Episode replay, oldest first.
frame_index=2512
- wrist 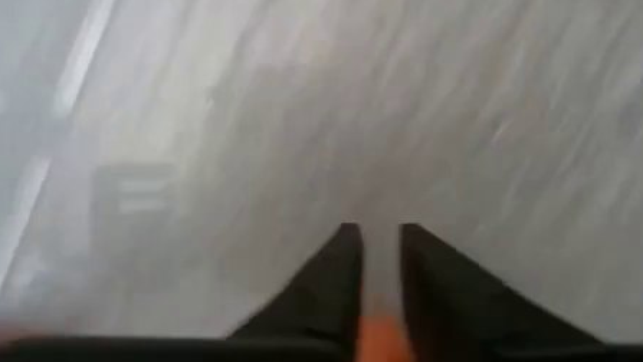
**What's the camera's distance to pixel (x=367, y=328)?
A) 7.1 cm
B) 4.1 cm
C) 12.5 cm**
C)

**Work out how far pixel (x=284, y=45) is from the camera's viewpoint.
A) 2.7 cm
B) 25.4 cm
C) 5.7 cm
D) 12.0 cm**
D)

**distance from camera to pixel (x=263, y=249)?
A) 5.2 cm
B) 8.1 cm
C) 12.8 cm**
C)

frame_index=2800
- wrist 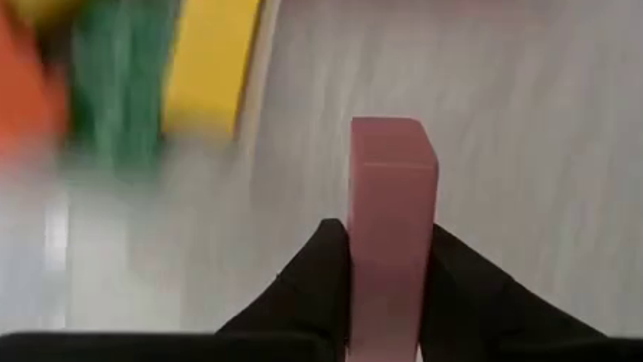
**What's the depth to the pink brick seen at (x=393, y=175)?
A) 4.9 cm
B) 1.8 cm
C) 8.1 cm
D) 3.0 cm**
C)

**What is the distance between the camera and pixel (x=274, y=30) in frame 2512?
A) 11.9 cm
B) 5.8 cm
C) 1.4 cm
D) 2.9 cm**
A)

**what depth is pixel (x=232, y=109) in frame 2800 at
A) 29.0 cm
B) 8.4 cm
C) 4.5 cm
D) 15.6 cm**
D)

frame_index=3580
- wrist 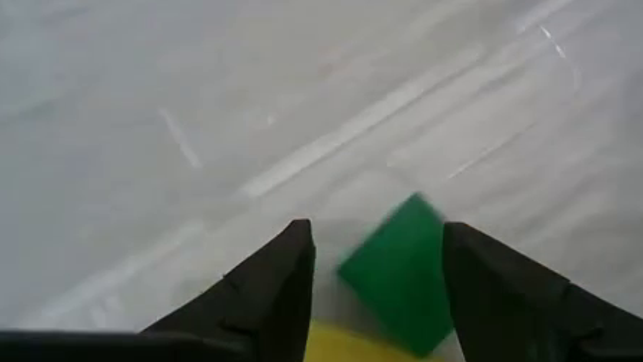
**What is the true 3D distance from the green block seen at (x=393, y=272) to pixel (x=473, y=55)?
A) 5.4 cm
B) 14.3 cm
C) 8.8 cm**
C)

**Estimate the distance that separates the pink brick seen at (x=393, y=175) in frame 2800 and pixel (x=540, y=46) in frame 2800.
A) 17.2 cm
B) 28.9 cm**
A)

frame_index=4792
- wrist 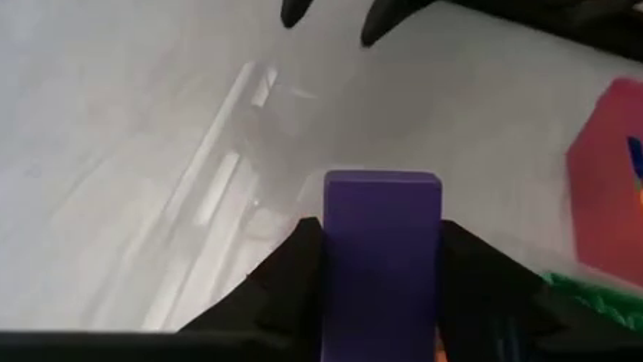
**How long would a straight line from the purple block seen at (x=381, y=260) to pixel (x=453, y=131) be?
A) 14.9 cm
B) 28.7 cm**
B)

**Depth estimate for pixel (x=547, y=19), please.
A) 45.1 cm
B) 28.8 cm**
A)

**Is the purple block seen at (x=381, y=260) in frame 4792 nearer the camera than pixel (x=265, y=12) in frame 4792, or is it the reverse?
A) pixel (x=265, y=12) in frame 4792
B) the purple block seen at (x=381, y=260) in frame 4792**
B)

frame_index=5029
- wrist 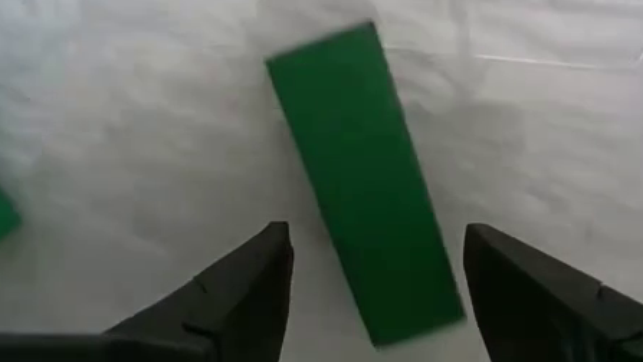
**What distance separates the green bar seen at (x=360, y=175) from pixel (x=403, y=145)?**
1.2 cm

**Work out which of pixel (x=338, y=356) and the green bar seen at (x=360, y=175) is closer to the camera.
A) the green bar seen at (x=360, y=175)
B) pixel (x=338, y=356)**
A)

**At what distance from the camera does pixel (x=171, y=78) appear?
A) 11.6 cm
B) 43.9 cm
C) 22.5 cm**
A)

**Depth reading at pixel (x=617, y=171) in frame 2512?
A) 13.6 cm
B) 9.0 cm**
A)

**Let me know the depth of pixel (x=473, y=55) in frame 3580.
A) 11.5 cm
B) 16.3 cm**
B)

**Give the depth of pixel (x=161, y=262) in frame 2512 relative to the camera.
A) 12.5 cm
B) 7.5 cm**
A)

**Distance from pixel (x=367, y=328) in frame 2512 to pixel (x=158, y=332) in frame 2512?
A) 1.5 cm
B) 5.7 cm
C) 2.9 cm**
B)

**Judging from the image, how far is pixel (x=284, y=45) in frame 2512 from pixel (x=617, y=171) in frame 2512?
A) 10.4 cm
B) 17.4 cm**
A)

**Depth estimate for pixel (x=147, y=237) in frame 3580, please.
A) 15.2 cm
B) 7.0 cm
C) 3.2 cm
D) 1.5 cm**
A)

